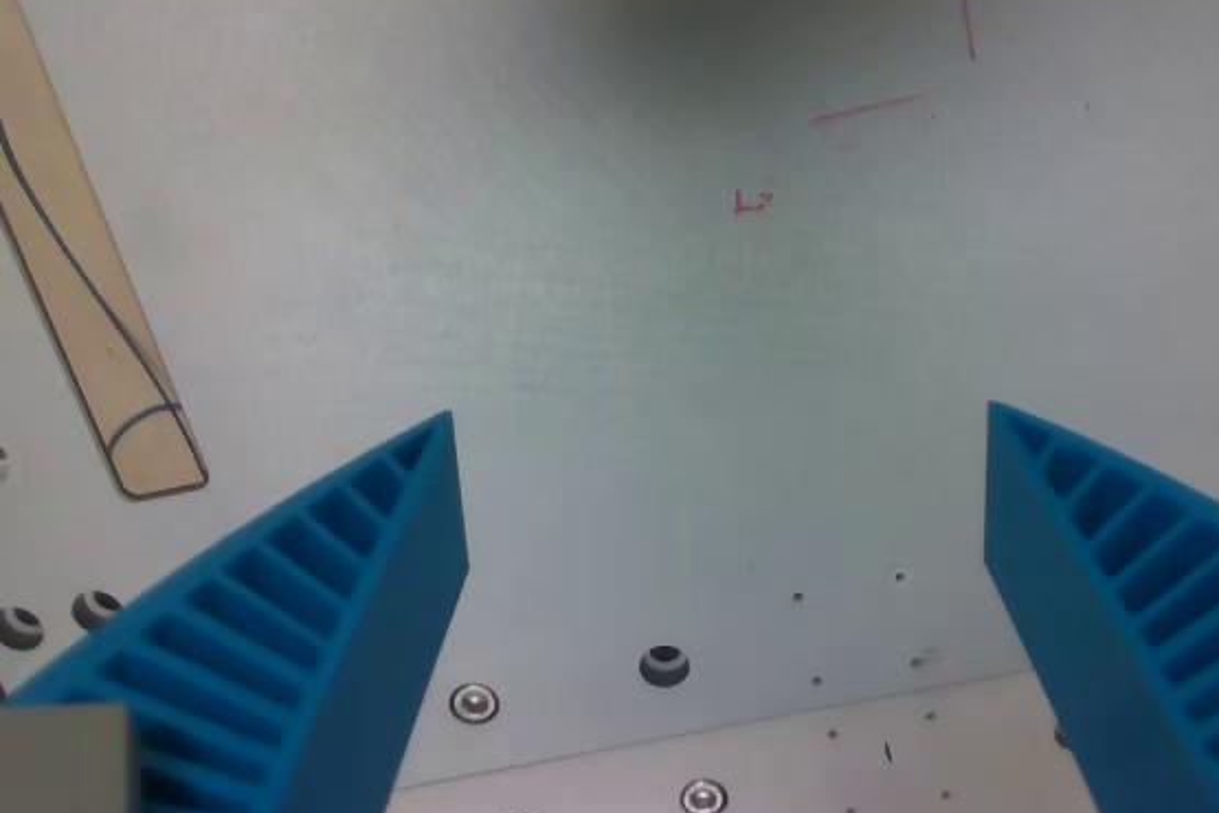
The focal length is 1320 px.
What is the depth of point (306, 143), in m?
0.444
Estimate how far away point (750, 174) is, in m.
0.451
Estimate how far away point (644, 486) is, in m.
0.509
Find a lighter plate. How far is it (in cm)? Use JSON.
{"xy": [725, 783], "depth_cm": 58.0}
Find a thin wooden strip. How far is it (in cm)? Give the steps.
Location: (77, 275)
Endpoints: (21, 256), (106, 221)
Apparent span = sqrt((106 - 21)**2 + (256 - 221)**2) = 92 px
True span ~ 3.4 cm
Depth = focal length * true span / apparent span = 1320 * 3.4 / 92 = 48.8 cm
